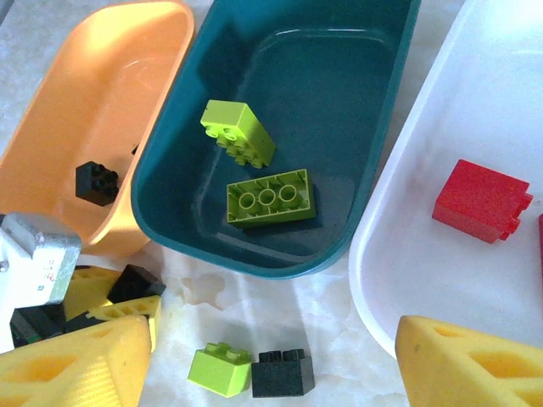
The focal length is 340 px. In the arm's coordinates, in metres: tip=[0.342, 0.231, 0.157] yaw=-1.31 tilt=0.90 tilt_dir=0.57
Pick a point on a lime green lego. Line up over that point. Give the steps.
Lime green lego: pixel (231, 122)
Where the gripper would land: (350, 338)
Error right in the image ~ -0.057 m
Error up in the image ~ 0.137 m
Image right, in the arm's axes = (cos(yaw), sin(yaw)) = (cos(-1.31), sin(-1.31)) = (0.258, -0.966)
Image up, in the arm's axes = (-sin(yaw), cos(yaw)) = (0.966, 0.258)
Move = error right * image right + error up * image up = -0.057 * (0.258, -0.966) + 0.137 * (0.966, 0.258) = (0.118, 0.090) m
Goal = tip + move = (0.342, 0.231) + (0.118, 0.090) = (0.460, 0.321) m
Distance to move = sqrt(0.118**2 + 0.090**2) = 0.148 m
Lined up before the move (within 0.02 m)? 0.148 >= 0.02, so no
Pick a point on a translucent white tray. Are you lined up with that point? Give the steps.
Translucent white tray: pixel (478, 110)
Where the gripper would land: (350, 338)
Error right in the image ~ 0.105 m
Error up in the image ~ 0.151 m
Image right, in the arm's axes = (cos(yaw), sin(yaw)) = (cos(-1.31), sin(-1.31)) = (0.258, -0.966)
Image up, in the arm's axes = (-sin(yaw), cos(yaw)) = (0.966, 0.258)
Move = error right * image right + error up * image up = 0.105 * (0.258, -0.966) + 0.151 * (0.966, 0.258) = (0.173, -0.062) m
Goal = tip + move = (0.342, 0.231) + (0.173, -0.062) = (0.515, 0.169) m
Distance to move = sqrt(0.173**2 + (-0.062)**2) = 0.184 m
Lined up (within 0.02 m)? 0.184 >= 0.02, so no
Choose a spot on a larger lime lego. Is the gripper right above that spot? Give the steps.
Larger lime lego: pixel (277, 198)
Where the gripper would land: (350, 338)
Error right in the image ~ -0.040 m
Error up in the image ~ 0.097 m
Image right, in the arm's axes = (cos(yaw), sin(yaw)) = (cos(-1.31), sin(-1.31)) = (0.258, -0.966)
Image up, in the arm's axes = (-sin(yaw), cos(yaw)) = (0.966, 0.258)
Move = error right * image right + error up * image up = -0.040 * (0.258, -0.966) + 0.097 * (0.966, 0.258) = (0.083, 0.064) m
Goal = tip + move = (0.342, 0.231) + (0.083, 0.064) = (0.425, 0.295) m
Distance to move = sqrt(0.083**2 + 0.064**2) = 0.105 m
Lined up (within 0.02 m)? 0.105 >= 0.02, so no
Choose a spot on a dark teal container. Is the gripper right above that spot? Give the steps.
Dark teal container: pixel (316, 65)
Where the gripper would land: (350, 338)
Error right in the image ~ -0.007 m
Error up in the image ~ 0.229 m
Image right, in the arm's axes = (cos(yaw), sin(yaw)) = (cos(-1.31), sin(-1.31)) = (0.258, -0.966)
Image up, in the arm's axes = (-sin(yaw), cos(yaw)) = (0.966, 0.258)
Move = error right * image right + error up * image up = -0.007 * (0.258, -0.966) + 0.229 * (0.966, 0.258) = (0.219, 0.066) m
Goal = tip + move = (0.342, 0.231) + (0.219, 0.066) = (0.561, 0.297) m
Distance to move = sqrt(0.219**2 + 0.066**2) = 0.229 m
Lined up (within 0.02 m)? 0.229 >= 0.02, so no
